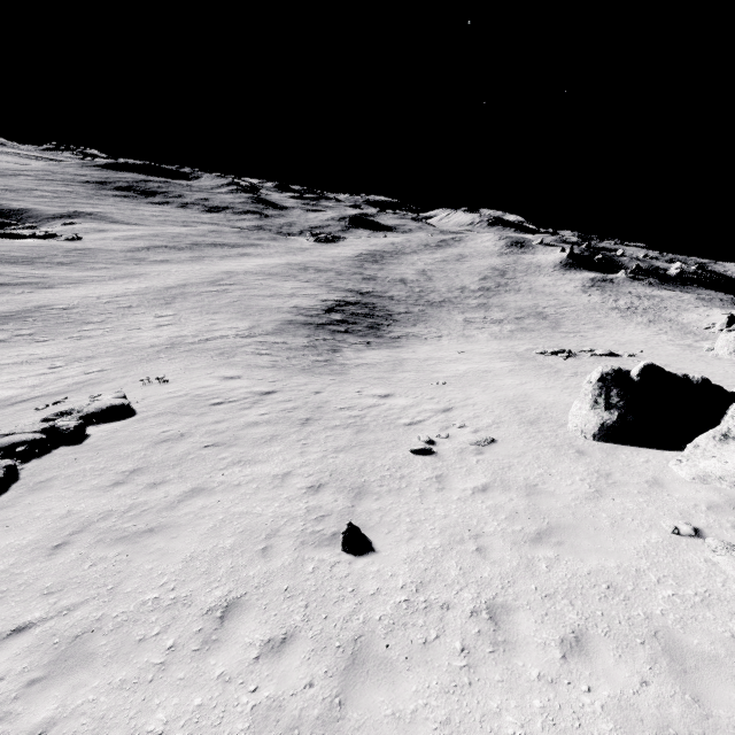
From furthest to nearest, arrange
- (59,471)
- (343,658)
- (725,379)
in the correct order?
(725,379) → (59,471) → (343,658)

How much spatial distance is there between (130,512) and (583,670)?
9011 millimetres

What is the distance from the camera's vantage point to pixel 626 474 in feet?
31.2

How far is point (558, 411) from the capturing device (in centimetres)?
1478

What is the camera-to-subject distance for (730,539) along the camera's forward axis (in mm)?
6898

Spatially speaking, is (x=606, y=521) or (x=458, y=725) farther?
(x=606, y=521)

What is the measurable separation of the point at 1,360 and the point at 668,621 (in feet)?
111

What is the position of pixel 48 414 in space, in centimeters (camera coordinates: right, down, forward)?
(-1329, 194, 1533)

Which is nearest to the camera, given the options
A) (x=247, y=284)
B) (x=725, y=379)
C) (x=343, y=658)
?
(x=343, y=658)

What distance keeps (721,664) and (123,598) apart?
8.77 m

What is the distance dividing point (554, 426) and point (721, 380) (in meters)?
12.7

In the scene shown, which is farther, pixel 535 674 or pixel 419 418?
pixel 419 418

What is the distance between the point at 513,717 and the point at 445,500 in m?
4.63

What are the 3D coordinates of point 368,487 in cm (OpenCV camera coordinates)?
(1, 310, 949)

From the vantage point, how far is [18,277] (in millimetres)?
47719

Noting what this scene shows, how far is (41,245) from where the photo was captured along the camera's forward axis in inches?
2758

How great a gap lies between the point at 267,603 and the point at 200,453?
6.30 metres

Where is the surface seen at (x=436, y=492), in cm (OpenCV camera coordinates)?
(174, 313, 922)

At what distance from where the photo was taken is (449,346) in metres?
34.2

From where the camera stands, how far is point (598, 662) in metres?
4.88

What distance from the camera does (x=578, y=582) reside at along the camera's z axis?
6.17 metres

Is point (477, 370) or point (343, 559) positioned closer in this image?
point (343, 559)

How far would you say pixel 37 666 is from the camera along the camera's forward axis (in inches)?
201
